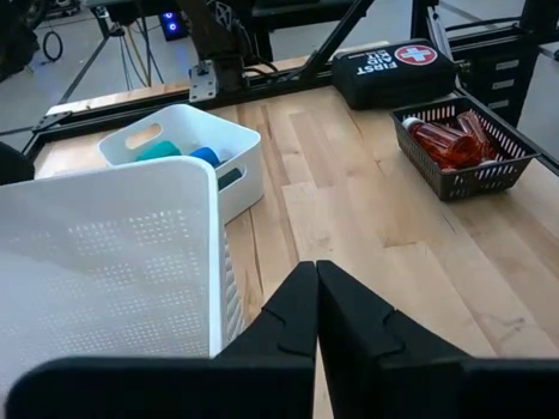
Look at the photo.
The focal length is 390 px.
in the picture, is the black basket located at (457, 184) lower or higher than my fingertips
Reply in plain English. The black basket located at (457, 184) is higher in the picture.
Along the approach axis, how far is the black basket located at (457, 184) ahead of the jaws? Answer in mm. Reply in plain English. 314 mm from the fingertips.
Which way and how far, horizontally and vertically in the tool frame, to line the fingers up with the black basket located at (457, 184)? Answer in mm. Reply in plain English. You'd move 184 mm to the right and 68 mm down.
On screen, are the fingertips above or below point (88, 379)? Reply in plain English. In the frame, the fingertips are above point (88, 379).
